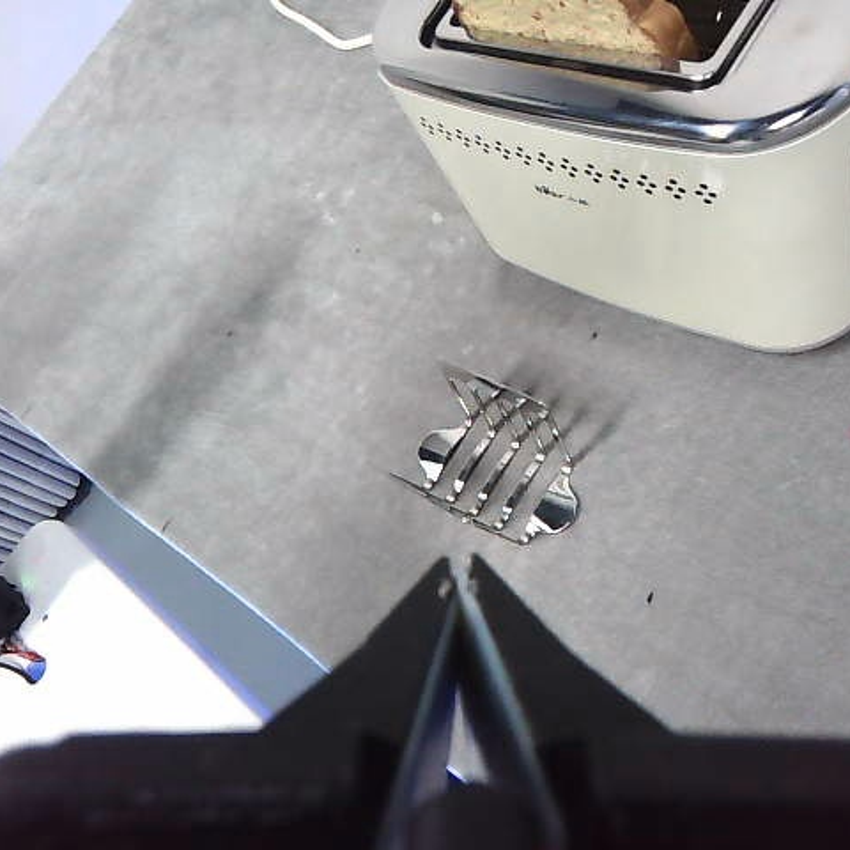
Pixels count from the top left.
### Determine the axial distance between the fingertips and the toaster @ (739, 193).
21.9 centimeters

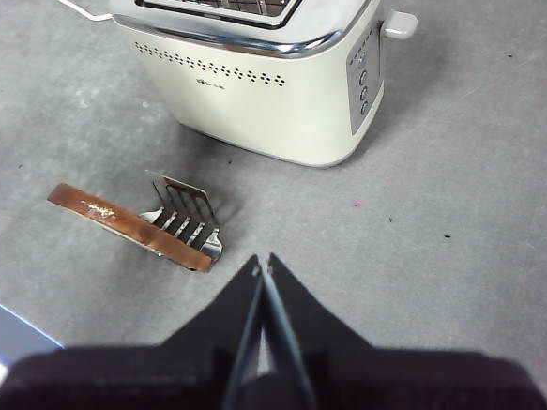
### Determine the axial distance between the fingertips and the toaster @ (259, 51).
23.9 centimeters

